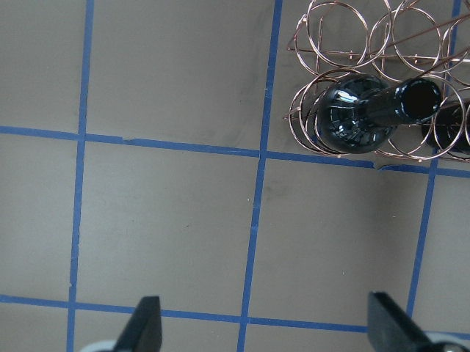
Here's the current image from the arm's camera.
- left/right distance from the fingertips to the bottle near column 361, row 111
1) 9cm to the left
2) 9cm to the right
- 2
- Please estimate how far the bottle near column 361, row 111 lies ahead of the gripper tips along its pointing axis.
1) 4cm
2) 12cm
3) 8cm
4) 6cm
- 2
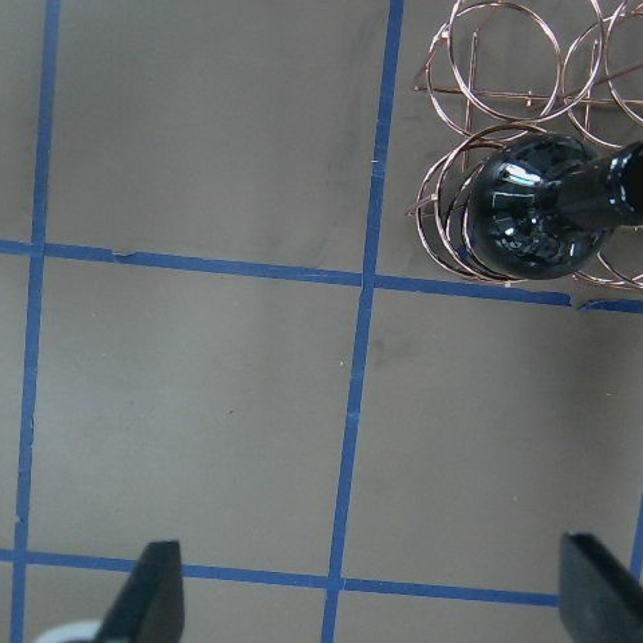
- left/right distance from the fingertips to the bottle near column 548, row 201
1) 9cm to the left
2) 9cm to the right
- 2
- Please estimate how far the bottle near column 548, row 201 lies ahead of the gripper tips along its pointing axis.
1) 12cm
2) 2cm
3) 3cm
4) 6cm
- 1
